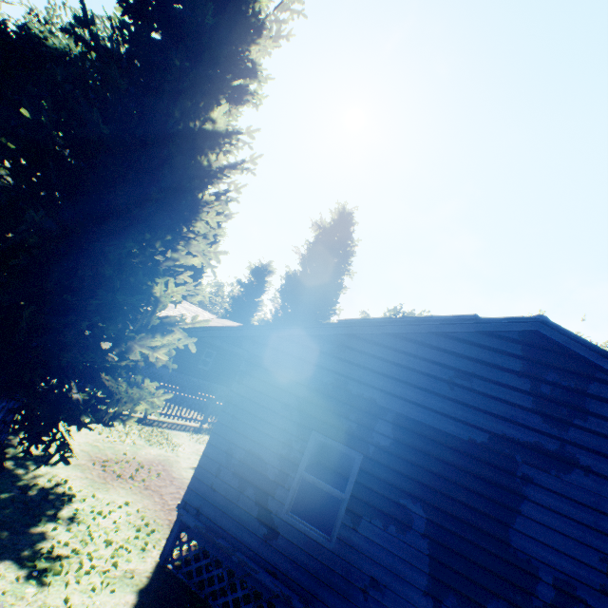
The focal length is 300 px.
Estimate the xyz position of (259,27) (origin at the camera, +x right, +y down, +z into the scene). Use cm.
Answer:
(-147, -919, 1009)

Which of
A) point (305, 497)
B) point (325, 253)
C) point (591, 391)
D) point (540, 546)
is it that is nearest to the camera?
point (540, 546)

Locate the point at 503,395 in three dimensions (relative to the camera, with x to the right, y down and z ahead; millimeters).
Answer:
(3410, 1563, 5184)

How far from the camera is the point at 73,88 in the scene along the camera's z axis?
7113mm

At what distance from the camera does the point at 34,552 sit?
5.13 meters

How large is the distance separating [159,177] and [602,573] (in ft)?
35.2

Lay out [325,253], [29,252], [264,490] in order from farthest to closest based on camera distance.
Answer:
[325,253] > [29,252] > [264,490]

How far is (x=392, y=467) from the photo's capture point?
209 inches

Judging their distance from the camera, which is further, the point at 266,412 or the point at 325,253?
the point at 325,253

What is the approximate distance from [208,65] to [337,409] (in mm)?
9264

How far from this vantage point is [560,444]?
15.6 ft

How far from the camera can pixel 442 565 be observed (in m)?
4.68

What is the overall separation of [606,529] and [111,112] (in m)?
12.0

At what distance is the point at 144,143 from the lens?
22.1 feet

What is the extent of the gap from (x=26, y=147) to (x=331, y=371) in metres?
7.94

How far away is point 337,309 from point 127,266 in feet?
102

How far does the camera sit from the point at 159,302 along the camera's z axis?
6.73 m

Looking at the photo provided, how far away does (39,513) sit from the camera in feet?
19.6

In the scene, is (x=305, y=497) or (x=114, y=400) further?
(x=305, y=497)

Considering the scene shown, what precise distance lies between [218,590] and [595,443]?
683 cm

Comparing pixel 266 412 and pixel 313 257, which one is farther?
pixel 313 257

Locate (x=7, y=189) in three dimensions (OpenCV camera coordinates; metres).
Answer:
(-7.10, -2.74, 7.27)

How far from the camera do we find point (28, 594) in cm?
445
